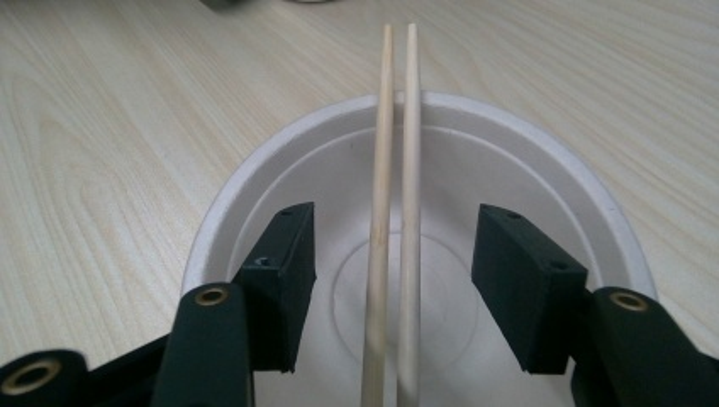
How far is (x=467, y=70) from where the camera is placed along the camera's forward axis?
190mm

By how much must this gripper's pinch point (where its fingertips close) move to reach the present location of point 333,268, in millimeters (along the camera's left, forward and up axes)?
(19, 40, -20)

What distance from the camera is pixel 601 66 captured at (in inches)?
7.29

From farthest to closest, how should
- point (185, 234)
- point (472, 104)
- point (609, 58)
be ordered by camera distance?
point (609, 58) > point (185, 234) > point (472, 104)

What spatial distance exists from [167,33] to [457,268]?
210 millimetres

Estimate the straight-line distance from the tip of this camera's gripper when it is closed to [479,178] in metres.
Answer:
0.05

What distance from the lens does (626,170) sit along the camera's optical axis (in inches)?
6.35

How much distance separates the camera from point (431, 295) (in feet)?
0.47

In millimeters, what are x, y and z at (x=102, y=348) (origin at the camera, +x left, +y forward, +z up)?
(102, 145, -58)

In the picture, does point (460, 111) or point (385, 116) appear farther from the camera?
point (460, 111)

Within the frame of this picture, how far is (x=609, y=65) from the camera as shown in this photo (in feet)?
0.61

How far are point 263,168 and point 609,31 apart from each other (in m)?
0.20

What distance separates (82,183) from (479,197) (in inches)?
7.24

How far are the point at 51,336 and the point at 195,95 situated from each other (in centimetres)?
12.7

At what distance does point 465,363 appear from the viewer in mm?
134

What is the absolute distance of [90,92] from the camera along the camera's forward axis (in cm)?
20.1

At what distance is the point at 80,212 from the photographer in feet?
0.56

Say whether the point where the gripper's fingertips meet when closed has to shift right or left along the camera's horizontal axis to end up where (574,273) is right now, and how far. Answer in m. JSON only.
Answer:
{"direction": "right", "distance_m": 0.029}

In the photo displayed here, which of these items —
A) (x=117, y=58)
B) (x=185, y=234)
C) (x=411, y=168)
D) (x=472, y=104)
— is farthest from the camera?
(x=117, y=58)

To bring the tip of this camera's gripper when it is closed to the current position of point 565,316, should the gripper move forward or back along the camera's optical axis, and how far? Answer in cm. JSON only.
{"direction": "back", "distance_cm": 4.7}

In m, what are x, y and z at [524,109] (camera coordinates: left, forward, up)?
(-0.080, 0.178, 0.046)

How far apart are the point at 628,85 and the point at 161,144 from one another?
23.3cm

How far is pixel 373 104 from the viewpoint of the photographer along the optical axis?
128mm

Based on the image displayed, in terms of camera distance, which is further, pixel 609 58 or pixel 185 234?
pixel 609 58

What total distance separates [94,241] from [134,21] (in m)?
0.14

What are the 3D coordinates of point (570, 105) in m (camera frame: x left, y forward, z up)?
(-0.102, 0.177, 0.047)

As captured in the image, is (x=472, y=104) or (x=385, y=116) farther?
(x=472, y=104)
